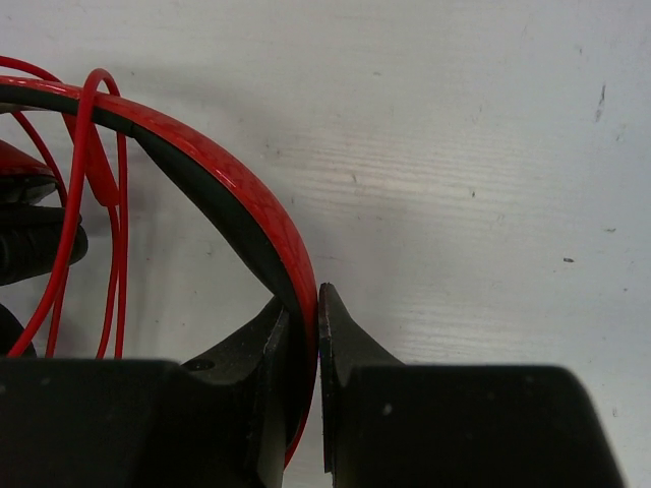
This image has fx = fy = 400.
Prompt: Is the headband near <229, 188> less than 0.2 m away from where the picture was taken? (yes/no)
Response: yes

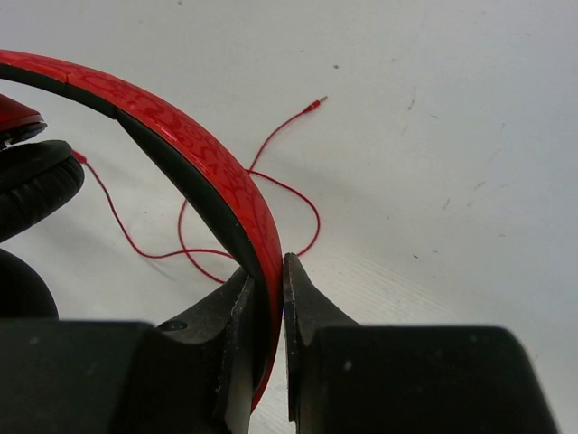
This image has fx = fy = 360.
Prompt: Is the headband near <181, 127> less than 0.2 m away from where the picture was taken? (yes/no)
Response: yes

